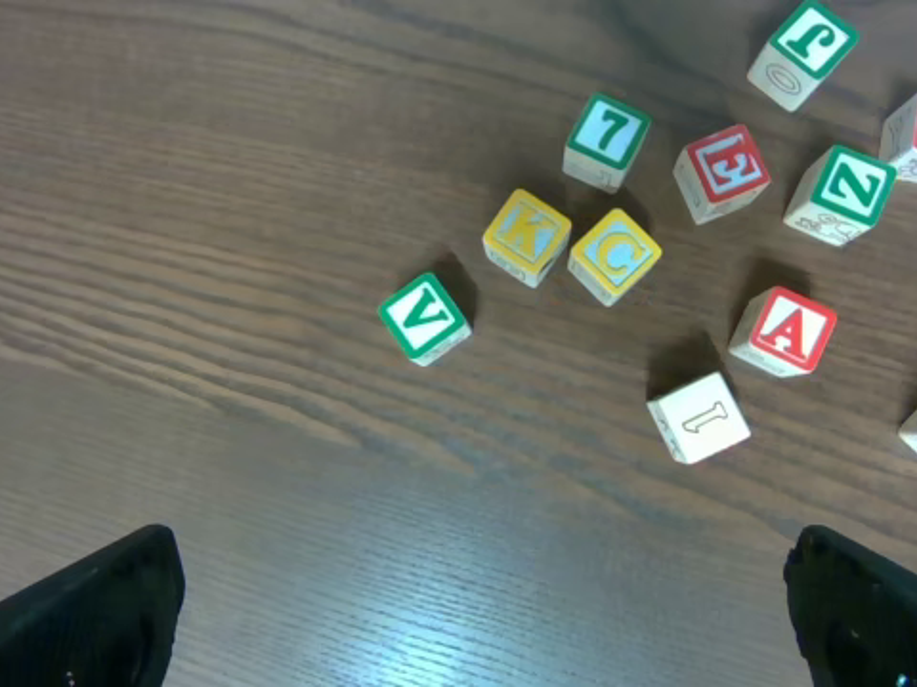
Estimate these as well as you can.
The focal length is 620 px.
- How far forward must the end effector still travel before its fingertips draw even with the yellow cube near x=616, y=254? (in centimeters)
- 19.1 centimeters.
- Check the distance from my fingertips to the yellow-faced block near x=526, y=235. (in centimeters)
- 20.0 centimeters.
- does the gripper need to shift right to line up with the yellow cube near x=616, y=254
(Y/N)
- Y.
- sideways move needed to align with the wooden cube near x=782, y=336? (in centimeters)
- Right: 12.9 centimeters.
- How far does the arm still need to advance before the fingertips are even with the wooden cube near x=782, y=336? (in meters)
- 0.167 meters.
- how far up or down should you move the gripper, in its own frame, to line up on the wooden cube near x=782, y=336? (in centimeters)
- Down: 4.0 centimeters.
